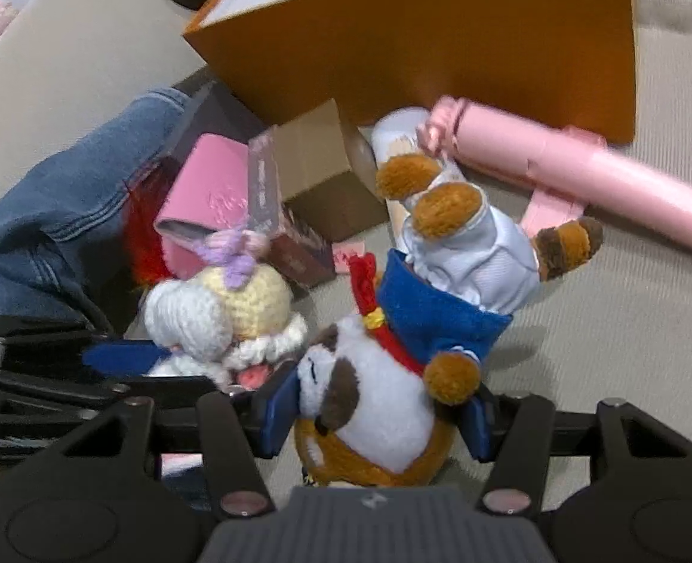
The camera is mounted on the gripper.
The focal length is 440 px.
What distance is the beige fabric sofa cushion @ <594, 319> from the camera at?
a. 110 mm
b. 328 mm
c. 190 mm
c. 190 mm
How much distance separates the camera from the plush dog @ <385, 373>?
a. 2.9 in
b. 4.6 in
b. 4.6 in
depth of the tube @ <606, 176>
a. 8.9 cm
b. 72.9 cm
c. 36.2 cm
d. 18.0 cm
d. 18.0 cm
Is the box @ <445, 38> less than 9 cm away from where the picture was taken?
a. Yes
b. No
b. No
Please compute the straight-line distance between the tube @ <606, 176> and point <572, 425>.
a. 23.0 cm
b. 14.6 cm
b. 14.6 cm
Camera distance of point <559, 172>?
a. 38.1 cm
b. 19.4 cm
b. 19.4 cm
